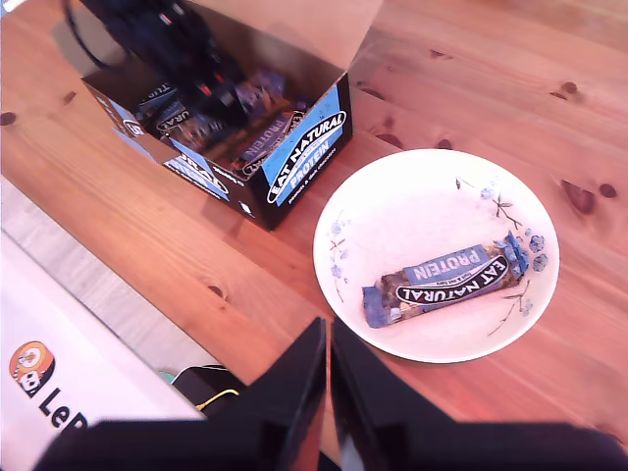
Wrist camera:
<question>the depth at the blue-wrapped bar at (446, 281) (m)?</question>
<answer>approximately 0.355 metres</answer>
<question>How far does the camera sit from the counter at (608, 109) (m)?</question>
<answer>approximately 0.447 metres</answer>
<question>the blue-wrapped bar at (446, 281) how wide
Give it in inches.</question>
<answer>approximately 1.5 inches</answer>
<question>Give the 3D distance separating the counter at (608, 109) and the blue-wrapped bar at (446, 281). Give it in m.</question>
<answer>approximately 0.266 metres</answer>
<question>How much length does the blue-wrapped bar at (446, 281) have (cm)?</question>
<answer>approximately 13.5 centimetres</answer>
